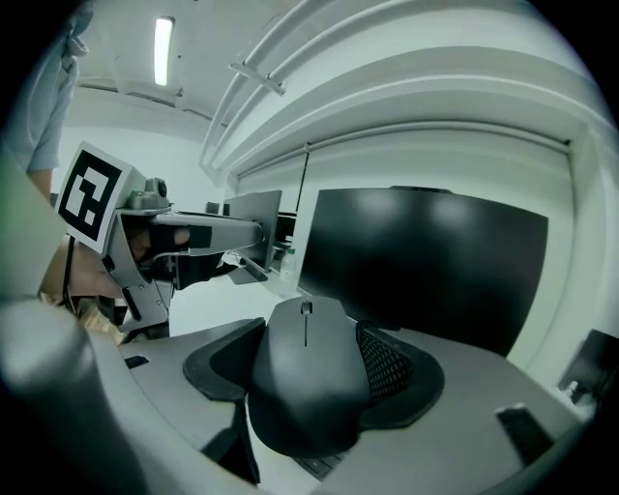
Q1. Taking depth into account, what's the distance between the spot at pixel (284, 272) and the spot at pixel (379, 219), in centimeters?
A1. Approx. 40.6 centimeters.

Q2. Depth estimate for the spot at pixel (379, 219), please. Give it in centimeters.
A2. Approx. 28.5 centimeters.

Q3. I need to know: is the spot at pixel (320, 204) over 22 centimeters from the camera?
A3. Yes.

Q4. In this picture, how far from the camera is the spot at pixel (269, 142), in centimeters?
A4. Approx. 118.3 centimeters.

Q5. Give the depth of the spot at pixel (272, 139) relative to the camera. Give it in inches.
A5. Approx. 45.2 inches.

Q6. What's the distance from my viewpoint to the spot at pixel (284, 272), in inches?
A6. Approx. 22.5 inches.

